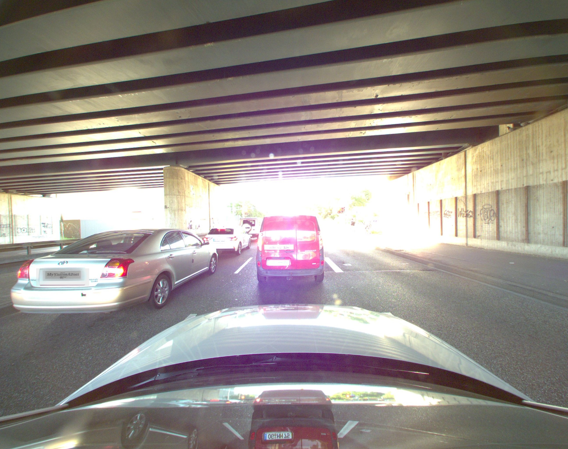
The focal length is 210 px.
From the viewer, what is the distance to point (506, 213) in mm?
8316

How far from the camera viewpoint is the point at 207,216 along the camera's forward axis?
1634cm

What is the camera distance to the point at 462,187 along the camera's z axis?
1043cm

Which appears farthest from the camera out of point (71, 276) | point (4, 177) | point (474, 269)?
point (4, 177)

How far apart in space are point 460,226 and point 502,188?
2608 mm

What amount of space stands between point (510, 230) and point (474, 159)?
352 centimetres

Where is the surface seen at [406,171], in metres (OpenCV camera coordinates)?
(9.26, -4.02, 16.63)

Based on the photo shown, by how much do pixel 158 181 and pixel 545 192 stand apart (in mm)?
22341

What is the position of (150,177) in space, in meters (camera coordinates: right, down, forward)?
(-10.93, -3.54, 16.87)

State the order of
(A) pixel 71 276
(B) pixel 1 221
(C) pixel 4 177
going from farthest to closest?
(B) pixel 1 221 → (C) pixel 4 177 → (A) pixel 71 276

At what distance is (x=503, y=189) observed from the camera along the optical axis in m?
8.45

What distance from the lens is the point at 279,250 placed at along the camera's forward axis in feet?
17.1

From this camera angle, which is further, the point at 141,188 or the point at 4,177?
the point at 141,188

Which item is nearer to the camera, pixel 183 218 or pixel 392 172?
pixel 183 218

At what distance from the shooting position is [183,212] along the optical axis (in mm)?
12705

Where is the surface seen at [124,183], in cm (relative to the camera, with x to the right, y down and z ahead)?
(-1422, -342, 1846)

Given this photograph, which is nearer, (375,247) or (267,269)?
(267,269)

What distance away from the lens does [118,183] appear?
727 inches

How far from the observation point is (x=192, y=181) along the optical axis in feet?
45.9

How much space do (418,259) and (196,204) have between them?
13087 mm

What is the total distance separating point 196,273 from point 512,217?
11313 millimetres

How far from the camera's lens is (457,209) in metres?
10.7

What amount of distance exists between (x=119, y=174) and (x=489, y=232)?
22.2m
